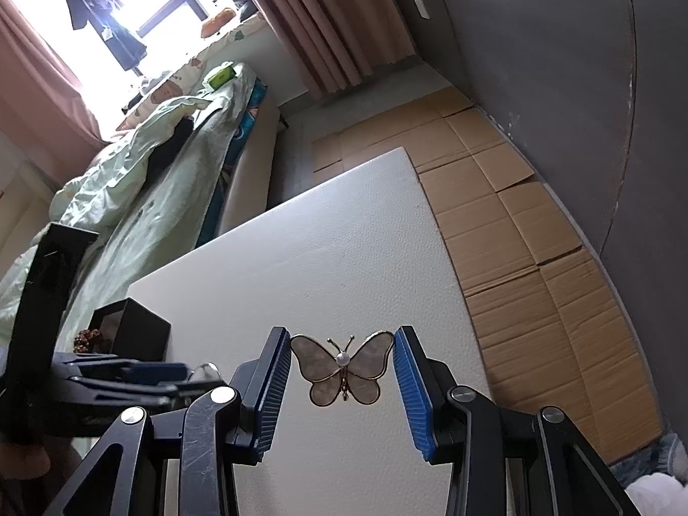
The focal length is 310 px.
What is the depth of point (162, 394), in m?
0.139
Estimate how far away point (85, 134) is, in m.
1.344
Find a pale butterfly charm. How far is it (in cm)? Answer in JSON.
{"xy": [342, 373], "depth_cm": 11.4}
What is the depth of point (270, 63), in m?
1.403
